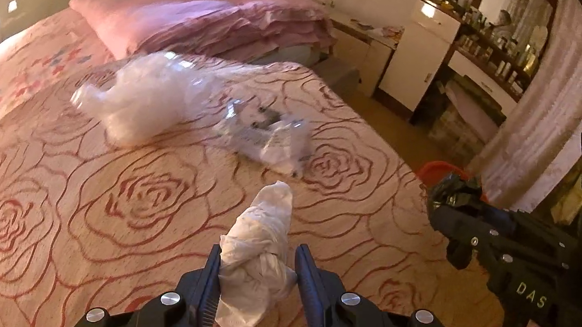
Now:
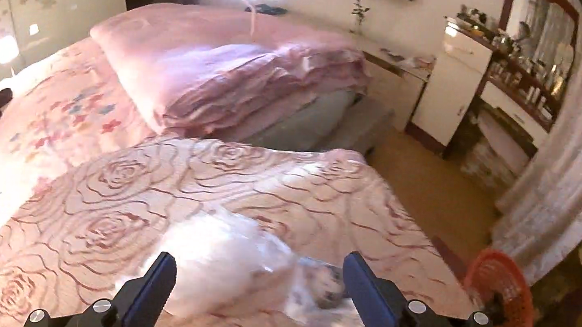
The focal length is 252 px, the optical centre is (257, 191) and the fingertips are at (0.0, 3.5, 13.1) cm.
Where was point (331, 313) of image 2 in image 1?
[258, 133]
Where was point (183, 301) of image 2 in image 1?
[124, 128]
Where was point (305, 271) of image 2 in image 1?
[235, 108]
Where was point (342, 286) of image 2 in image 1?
[268, 115]
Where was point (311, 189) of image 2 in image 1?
[253, 76]
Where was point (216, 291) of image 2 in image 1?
[154, 119]
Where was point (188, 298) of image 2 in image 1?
[128, 125]
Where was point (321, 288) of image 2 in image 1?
[248, 119]
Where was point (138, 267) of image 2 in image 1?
[98, 122]
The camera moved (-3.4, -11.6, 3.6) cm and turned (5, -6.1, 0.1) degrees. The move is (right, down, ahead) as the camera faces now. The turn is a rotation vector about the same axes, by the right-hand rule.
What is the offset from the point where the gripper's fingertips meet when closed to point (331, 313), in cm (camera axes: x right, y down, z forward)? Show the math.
Same point in image 1: (258, 133)
Lens distortion: too large to triangulate
Estimated depth ≈ 15.6 cm
Right of the camera ≈ 5.2 cm
Down from the camera ≈ 8.6 cm
From the fingertips = (right, down, depth) - fingertips = (5.2, 8.6, 15.6) - (0.0, 3.5, 13.1) = (5.2, 5.1, 2.5) cm
If I closed now, would that point be between the fingertips? no
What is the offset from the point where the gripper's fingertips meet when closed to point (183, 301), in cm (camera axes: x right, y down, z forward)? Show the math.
Same point in image 1: (124, 128)
Lens distortion: too large to triangulate
Estimated depth ≈ 17.5 cm
Right of the camera ≈ -5.7 cm
Down from the camera ≈ 8.5 cm
From the fingertips = (right, down, depth) - fingertips = (-5.7, 8.5, 17.5) - (0.0, 3.5, 13.1) = (-5.7, 5.0, 4.4) cm
If I closed now, would that point be between the fingertips? no
